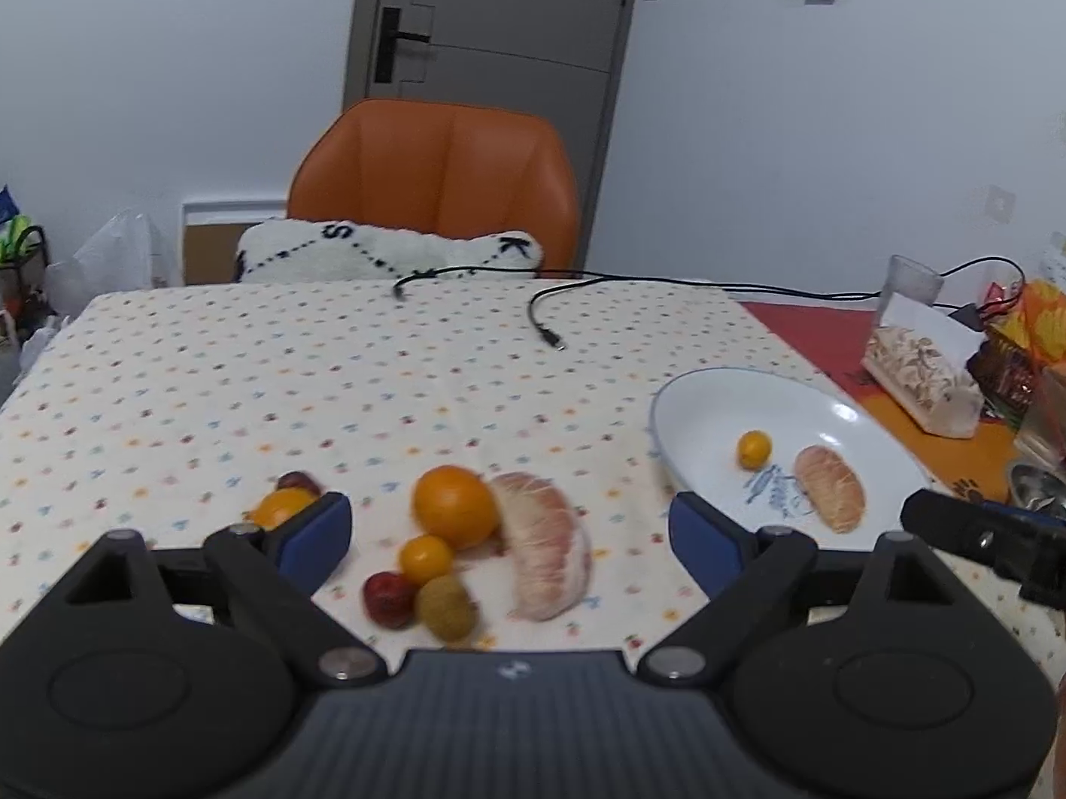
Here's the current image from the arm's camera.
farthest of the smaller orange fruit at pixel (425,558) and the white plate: white plate
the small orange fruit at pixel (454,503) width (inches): 1.7
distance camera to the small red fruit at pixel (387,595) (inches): 8.4
